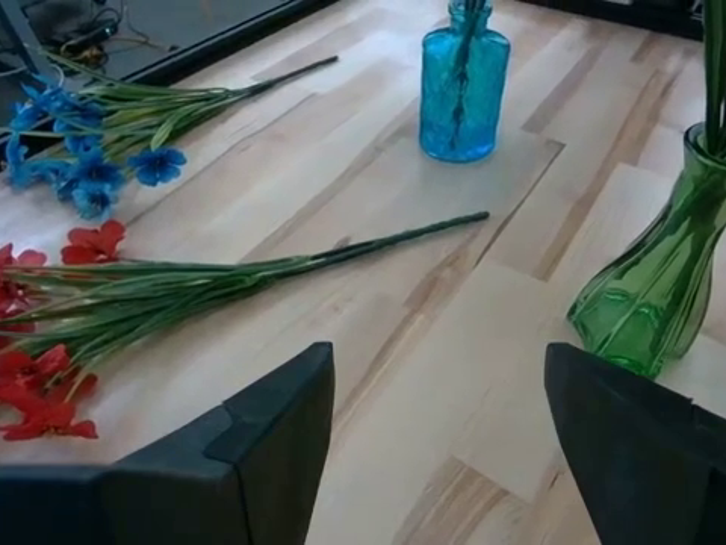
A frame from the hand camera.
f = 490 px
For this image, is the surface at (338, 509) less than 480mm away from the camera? yes
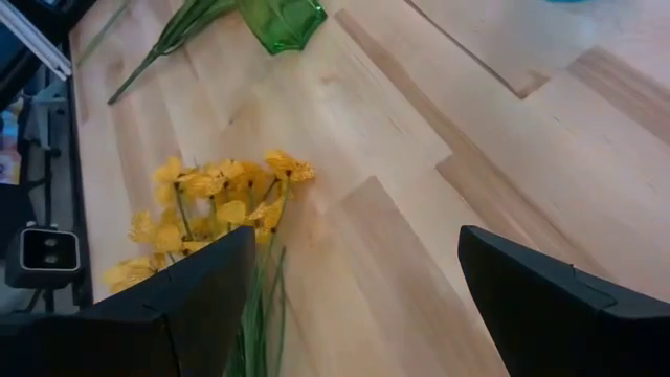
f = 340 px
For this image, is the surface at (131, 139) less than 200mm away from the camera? no
